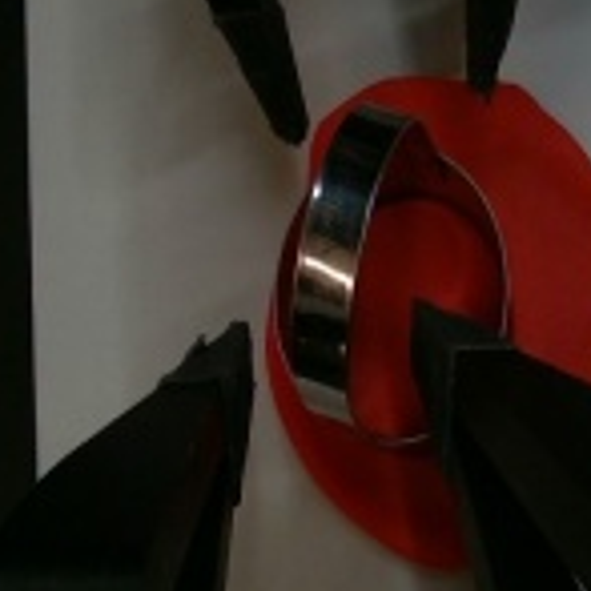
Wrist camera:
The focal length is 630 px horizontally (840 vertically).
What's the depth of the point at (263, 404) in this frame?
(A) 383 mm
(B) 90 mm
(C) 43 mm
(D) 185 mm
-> (D) 185 mm
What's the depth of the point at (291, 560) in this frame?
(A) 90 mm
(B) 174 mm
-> (B) 174 mm
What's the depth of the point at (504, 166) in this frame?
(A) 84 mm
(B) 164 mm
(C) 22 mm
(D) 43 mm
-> (B) 164 mm
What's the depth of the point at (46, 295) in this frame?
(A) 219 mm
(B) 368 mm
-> (A) 219 mm
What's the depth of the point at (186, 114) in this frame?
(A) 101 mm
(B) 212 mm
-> (B) 212 mm
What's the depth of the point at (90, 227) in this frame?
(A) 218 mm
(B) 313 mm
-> (A) 218 mm
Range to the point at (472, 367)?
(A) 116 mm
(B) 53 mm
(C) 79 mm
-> (A) 116 mm
